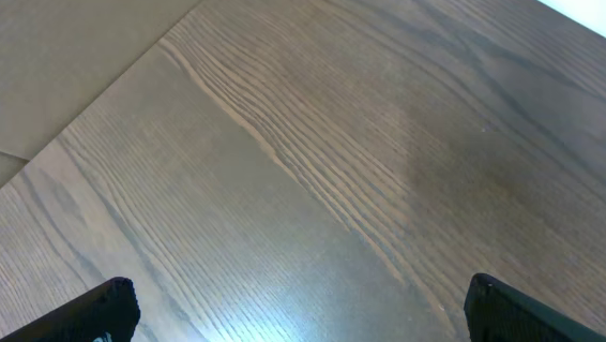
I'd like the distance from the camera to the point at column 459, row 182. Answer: That's 37.5 centimeters.
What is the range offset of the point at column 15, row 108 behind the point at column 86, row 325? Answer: Estimated 33.8 centimeters.
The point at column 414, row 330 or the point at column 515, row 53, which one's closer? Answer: The nearer one is the point at column 414, row 330.
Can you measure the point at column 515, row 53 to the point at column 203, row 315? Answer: About 46.1 centimeters, straight-line.
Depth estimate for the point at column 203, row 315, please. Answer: Roughly 37.7 centimeters from the viewpoint.
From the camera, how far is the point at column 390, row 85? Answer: The depth is 41.8 centimeters.
